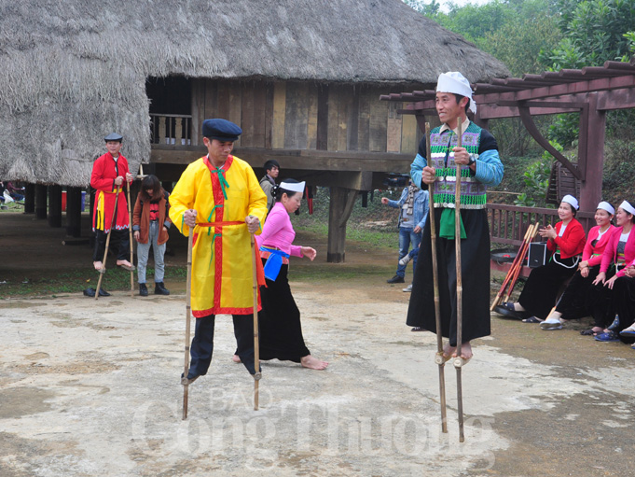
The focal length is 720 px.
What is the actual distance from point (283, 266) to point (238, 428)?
5.81 ft

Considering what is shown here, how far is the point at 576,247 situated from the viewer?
8.22 meters

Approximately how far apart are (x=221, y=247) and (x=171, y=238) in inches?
599

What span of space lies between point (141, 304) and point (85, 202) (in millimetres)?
22957

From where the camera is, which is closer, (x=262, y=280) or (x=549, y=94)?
(x=262, y=280)

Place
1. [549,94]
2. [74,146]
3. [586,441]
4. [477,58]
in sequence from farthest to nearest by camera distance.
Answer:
1. [477,58]
2. [74,146]
3. [549,94]
4. [586,441]

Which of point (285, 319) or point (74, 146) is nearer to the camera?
point (285, 319)

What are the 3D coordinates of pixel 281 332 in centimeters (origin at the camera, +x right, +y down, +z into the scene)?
(-29, 76, 581)

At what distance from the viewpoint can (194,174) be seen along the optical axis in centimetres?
472

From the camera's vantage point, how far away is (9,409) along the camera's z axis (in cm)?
464

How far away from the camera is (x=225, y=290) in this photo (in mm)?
4789

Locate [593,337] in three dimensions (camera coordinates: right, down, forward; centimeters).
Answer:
(292, 105, 764)

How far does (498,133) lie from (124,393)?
65.9ft

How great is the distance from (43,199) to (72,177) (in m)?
13.9

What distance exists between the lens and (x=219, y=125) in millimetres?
4671

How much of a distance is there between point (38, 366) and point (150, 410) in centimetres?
168

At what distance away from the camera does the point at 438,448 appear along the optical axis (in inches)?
160

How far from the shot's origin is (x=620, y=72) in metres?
7.44

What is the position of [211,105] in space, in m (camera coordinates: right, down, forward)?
(-1.87, -2.32, 12.60)

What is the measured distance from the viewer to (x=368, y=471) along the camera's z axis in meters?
3.71

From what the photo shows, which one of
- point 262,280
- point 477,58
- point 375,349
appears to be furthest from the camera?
point 477,58

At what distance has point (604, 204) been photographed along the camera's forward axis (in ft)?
26.2

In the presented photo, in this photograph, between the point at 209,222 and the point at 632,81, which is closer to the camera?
the point at 209,222
